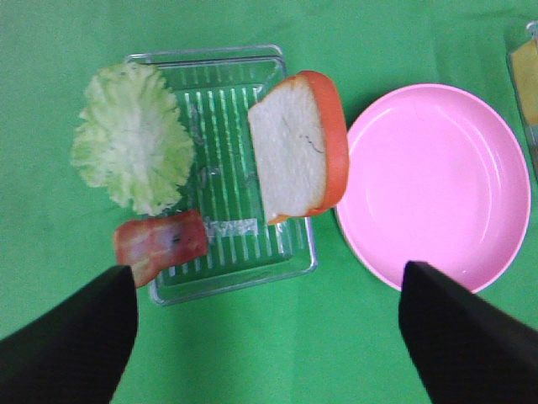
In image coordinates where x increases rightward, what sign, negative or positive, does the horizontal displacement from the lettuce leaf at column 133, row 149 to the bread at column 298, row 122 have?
positive
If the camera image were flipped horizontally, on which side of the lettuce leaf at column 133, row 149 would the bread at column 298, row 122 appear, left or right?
left
